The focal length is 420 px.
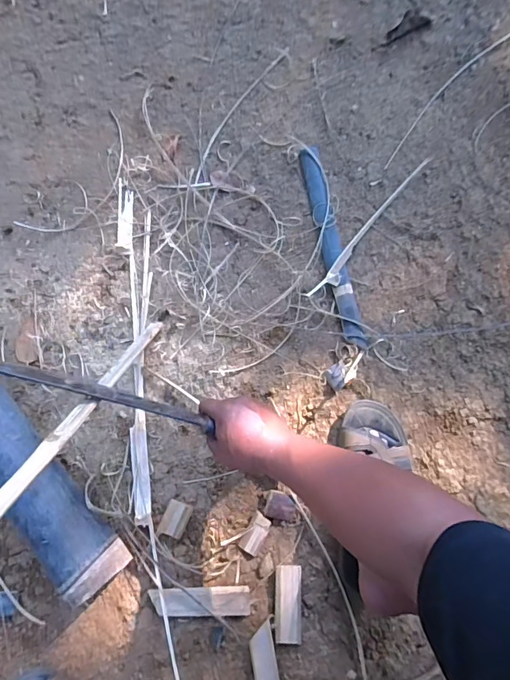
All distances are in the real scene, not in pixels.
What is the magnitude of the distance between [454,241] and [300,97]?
1.335ft

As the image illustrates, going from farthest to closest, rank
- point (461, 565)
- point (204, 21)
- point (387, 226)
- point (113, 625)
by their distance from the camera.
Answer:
point (204, 21) → point (387, 226) → point (113, 625) → point (461, 565)

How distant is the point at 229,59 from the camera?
84.2 cm

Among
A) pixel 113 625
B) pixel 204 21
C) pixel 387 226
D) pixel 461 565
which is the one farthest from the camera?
pixel 204 21

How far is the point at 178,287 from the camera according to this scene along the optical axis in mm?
698

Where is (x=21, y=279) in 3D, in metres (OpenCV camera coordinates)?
(-0.405, -0.105, 0.728)

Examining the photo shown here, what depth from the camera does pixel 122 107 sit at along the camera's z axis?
810 millimetres

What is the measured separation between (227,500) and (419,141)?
73.9 centimetres

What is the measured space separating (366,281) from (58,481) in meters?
0.579

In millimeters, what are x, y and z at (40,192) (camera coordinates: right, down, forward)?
(-391, -270, 765)

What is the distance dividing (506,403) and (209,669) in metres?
0.606

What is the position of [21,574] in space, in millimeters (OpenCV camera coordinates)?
(-351, 354, 631)

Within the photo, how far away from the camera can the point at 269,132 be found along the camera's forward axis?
0.800 meters

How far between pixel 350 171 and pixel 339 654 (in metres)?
0.788

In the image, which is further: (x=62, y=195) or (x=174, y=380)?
(x=62, y=195)

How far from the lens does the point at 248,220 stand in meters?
0.762

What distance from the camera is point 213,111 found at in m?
0.814

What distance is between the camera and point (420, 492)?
13.51 inches

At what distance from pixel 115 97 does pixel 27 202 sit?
26.9cm

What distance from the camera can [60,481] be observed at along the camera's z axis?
0.598m

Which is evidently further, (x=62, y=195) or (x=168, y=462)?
(x=62, y=195)

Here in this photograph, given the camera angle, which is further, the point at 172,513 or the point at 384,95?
the point at 384,95

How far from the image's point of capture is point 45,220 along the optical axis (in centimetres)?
75.4
